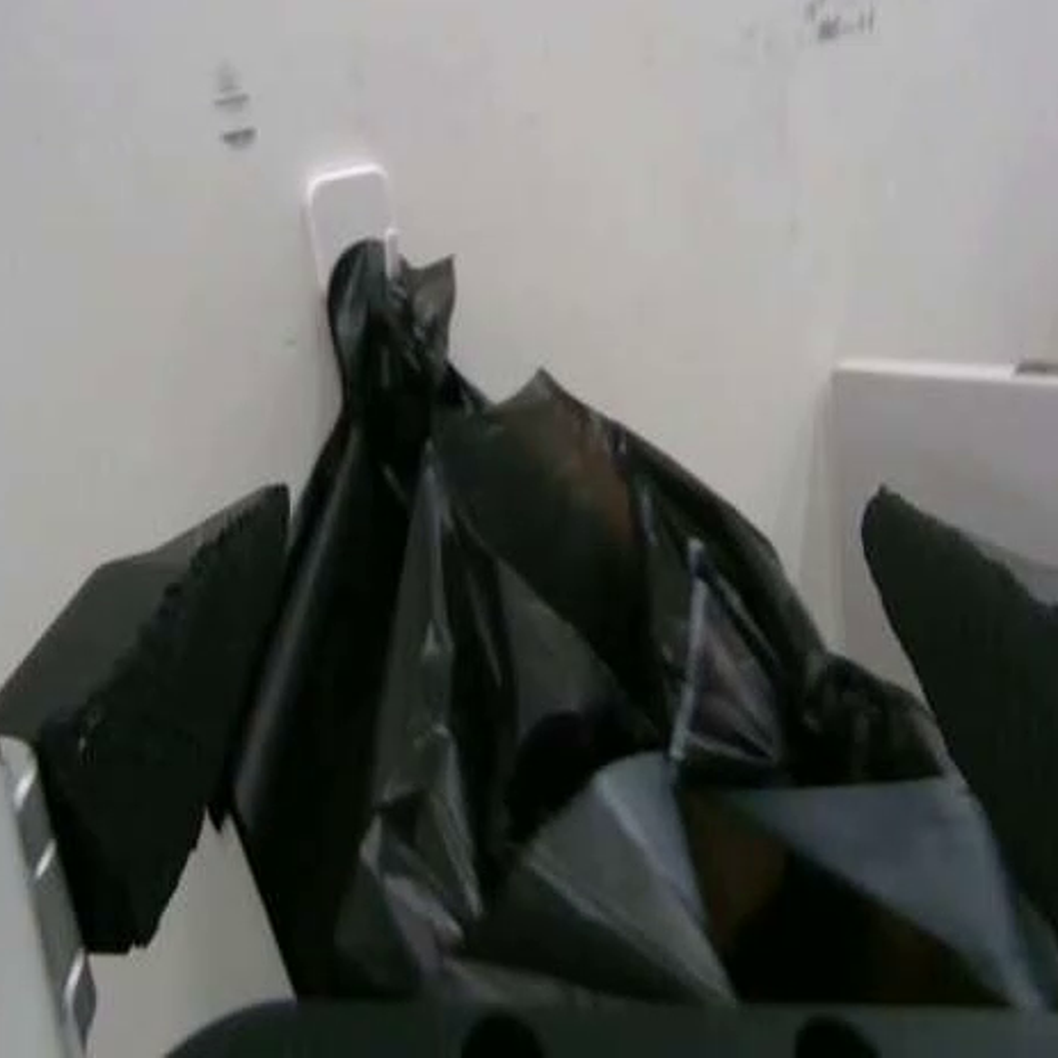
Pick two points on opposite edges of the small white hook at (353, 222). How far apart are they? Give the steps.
Actual size: about 5.0 cm
Edges: (310, 232), (395, 213)
Apparent size = sqrt((395 - 310)^2 + (232 - 213)^2) = 87 px
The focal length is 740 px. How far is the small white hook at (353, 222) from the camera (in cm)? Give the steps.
Distance = focal length * actual size / apparent size = 740 * 5.0 / 87 = 42.5 cm
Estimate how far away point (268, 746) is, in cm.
36.7
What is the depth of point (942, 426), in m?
0.67
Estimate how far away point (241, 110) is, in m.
0.36
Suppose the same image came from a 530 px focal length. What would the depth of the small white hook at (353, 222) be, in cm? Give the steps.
Distance = focal length * actual size / apparent size = 530 * 5.0 / 87 = 30.5 cm
